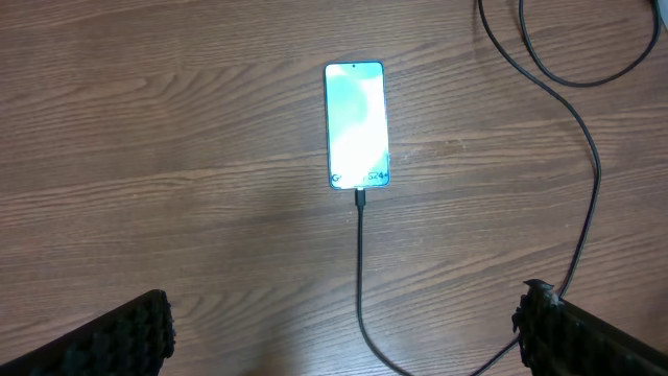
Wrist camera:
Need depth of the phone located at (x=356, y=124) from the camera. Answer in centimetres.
42.6
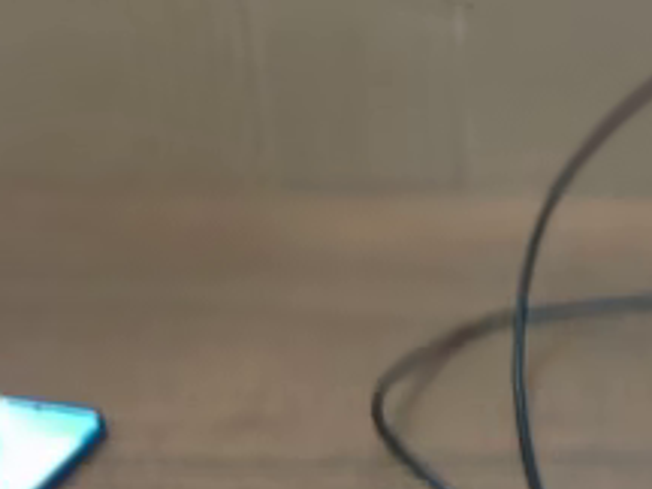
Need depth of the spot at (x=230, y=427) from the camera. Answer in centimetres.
46.6
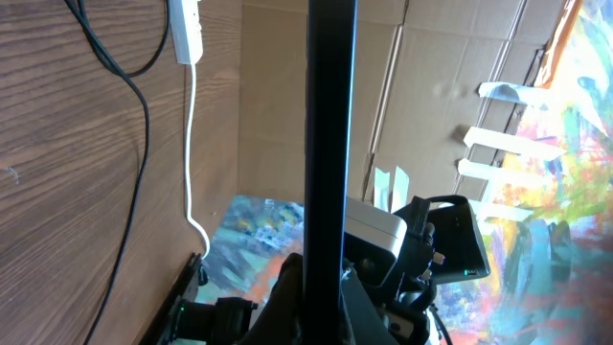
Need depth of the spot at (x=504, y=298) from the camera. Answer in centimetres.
128.0
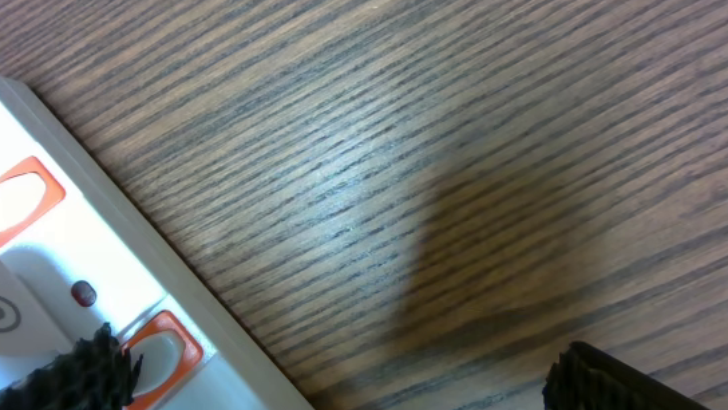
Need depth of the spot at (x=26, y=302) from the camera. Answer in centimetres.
8.9
